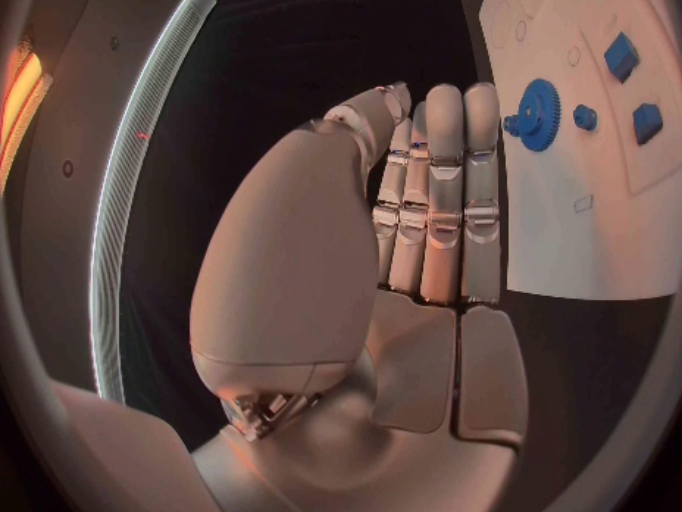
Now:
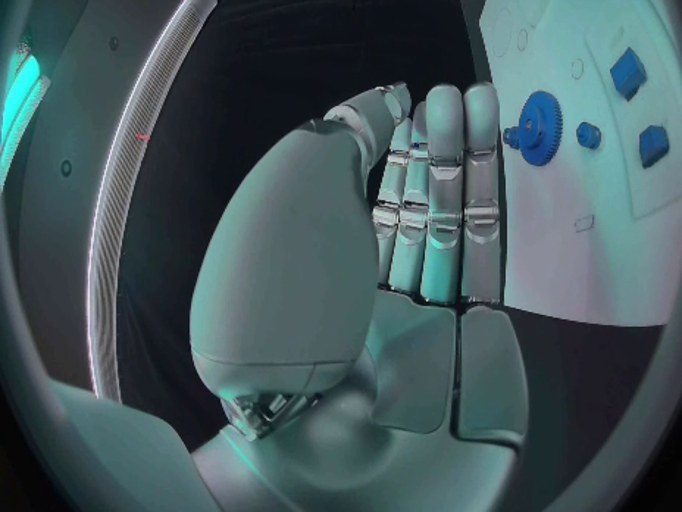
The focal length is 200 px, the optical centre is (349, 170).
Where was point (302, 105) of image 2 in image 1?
[303, 100]
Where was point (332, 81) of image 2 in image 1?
[333, 77]
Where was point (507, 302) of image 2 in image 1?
[510, 286]
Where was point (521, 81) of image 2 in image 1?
[520, 71]
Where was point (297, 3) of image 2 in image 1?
[297, 0]
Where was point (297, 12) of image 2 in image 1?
[297, 9]
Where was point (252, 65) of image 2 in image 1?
[252, 62]
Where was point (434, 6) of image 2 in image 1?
[433, 1]
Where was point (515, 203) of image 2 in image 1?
[516, 190]
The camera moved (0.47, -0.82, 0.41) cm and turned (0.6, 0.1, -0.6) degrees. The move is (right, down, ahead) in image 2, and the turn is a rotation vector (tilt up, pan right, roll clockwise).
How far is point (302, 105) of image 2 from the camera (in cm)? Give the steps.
Match in image 1: (303, 100)
Lens distortion: too large to triangulate
Depth by eye ~ 74.3 cm
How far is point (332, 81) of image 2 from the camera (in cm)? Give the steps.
Match in image 1: (333, 77)
Lens distortion: too large to triangulate
Depth by eye ~ 73.6 cm
